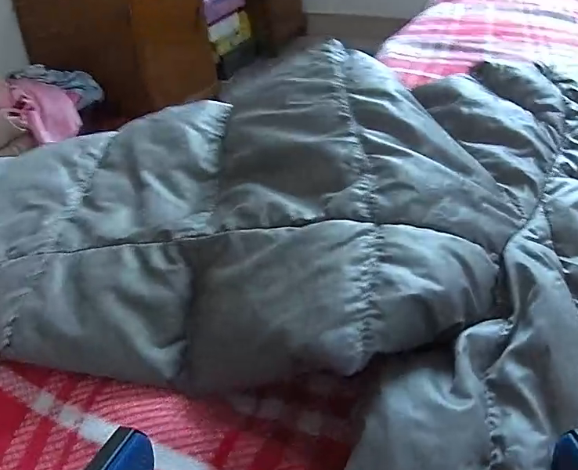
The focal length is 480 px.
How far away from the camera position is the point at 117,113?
4.789ft

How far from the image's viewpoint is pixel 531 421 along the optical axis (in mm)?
105

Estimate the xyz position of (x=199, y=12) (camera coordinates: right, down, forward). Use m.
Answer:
(-0.307, -0.732, 1.452)

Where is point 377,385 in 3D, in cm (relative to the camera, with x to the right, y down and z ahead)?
(2.3, 4.0, 12.3)

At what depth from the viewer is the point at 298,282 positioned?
13.8 centimetres

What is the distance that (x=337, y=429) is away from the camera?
0.137 meters

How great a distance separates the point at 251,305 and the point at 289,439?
42 mm

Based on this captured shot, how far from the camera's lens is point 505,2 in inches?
21.92

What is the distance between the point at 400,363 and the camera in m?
0.126

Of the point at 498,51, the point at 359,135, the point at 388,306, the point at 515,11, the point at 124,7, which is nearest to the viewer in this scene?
the point at 388,306

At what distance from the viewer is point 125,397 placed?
141 millimetres

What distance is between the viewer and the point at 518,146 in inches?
8.12

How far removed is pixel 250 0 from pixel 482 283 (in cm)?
200.9

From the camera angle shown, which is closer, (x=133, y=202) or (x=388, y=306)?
(x=388, y=306)

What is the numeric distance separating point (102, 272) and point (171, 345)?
39mm

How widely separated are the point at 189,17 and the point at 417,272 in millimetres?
1516

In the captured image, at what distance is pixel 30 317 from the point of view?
151 mm

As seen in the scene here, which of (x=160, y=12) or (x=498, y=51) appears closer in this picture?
(x=498, y=51)

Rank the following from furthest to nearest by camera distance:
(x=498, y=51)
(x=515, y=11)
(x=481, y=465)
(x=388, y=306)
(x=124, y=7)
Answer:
(x=124, y=7)
(x=515, y=11)
(x=498, y=51)
(x=388, y=306)
(x=481, y=465)

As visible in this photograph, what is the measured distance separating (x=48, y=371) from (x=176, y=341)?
52 mm

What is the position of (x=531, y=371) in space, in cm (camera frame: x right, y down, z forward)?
(6.6, 3.7, 11.7)

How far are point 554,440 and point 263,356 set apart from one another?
8.2 centimetres
